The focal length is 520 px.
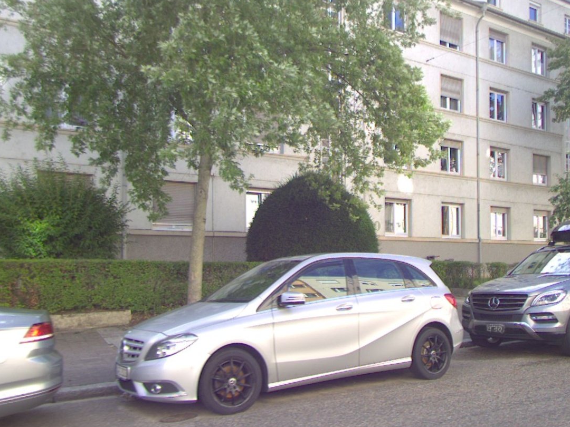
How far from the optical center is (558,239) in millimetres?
9427

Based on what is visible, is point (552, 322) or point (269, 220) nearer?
point (552, 322)

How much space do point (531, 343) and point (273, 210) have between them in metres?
7.71

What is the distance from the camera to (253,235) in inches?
599

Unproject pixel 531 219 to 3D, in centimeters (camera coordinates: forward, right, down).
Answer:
(2966, 1425, 34)

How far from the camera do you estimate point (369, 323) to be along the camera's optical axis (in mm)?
5876

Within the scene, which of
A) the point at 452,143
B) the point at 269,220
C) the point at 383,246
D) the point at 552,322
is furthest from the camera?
the point at 452,143

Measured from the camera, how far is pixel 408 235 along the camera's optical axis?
2384 centimetres

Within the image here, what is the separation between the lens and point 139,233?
17656 millimetres

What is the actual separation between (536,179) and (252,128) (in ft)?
86.1

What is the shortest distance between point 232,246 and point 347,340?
14.0 metres

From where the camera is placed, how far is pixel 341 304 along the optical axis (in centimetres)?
578

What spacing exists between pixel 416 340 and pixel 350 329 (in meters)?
1.06

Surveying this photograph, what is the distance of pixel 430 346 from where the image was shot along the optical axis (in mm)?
6339

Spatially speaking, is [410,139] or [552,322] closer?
[552,322]

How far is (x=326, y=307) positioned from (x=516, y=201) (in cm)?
2547

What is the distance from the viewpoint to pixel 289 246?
1415cm

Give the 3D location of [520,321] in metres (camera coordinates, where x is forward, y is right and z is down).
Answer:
(7.67, 3.55, 1.57)

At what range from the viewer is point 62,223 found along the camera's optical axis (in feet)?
37.6

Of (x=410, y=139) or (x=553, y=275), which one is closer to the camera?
(x=553, y=275)

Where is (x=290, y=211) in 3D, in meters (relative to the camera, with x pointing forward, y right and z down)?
(14.44, 0.15, -0.06)

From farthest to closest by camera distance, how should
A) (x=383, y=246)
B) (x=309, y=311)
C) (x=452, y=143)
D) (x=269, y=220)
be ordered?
(x=452, y=143)
(x=383, y=246)
(x=269, y=220)
(x=309, y=311)

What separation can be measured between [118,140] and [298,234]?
517 cm
